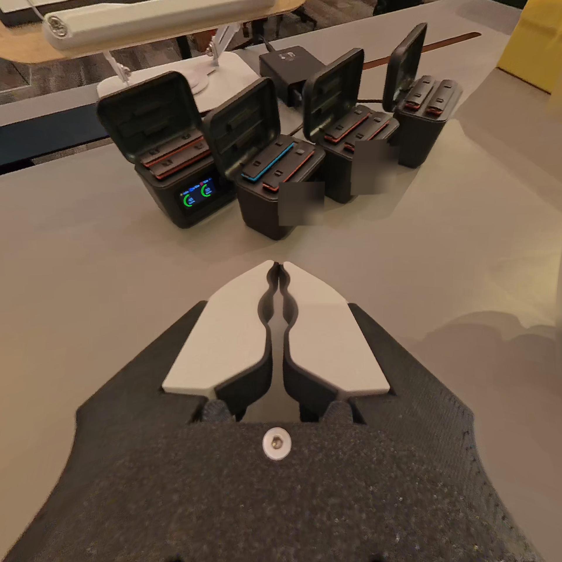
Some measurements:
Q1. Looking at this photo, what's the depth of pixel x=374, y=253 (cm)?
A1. 20.7 centimeters

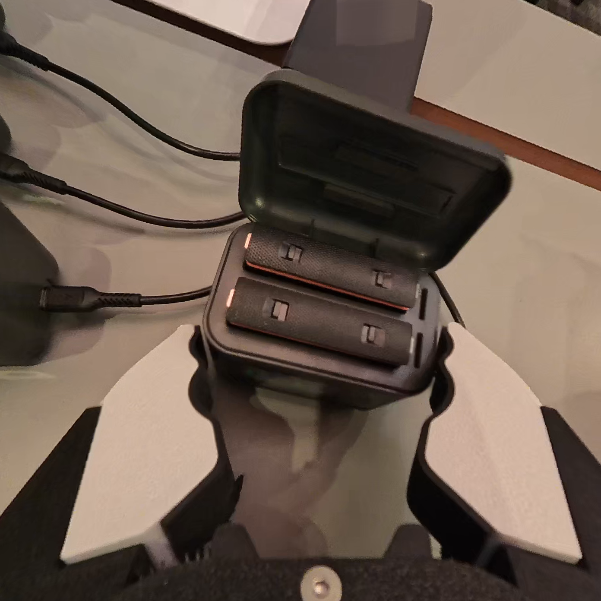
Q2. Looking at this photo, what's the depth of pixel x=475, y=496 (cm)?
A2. 5.9 centimeters

